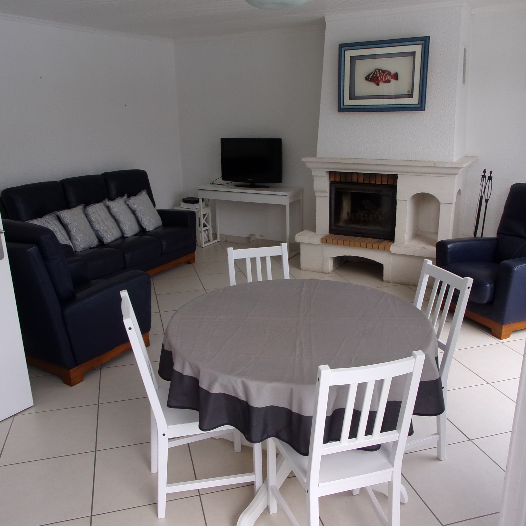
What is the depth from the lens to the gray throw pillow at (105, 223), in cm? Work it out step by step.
Edges: (92, 204), (112, 241)
Real size across the line of sight ≈ 40.7 cm
Size in the image = √((112 − 92)² + (241 − 204)²) = 42 px
Focal length ≈ 540 px
Depth = focal length × real size ÷ size in the image = 540 × 40.7 ÷ 42 = 523.3 cm
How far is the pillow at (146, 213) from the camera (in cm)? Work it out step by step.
Edges: (135, 195), (153, 229)
Real size across the line of sight ≈ 40.6 cm
Size in the image = √((153 − 135)² + (229 − 195)²) = 38 px
Depth = focal length × real size ÷ size in the image = 540 × 40.6 ÷ 38 = 576.9 cm
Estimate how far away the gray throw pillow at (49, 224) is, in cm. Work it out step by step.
Edges: (30, 219), (72, 247)
Real size across the line of sight ≈ 43.6 cm
Size in the image = √((72 − 30)² + (247 − 219)²) = 50 px
Depth = focal length × real size ÷ size in the image = 540 × 43.6 ÷ 50 = 470.9 cm
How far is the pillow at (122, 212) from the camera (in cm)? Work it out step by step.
Edges: (116, 198), (131, 236)
Real size across the line of sight ≈ 40.7 cm
Size in the image = √((131 − 116)² + (236 − 198)²) = 41 px
Depth = focal length × real size ÷ size in the image = 540 × 40.7 ÷ 41 = 536.0 cm
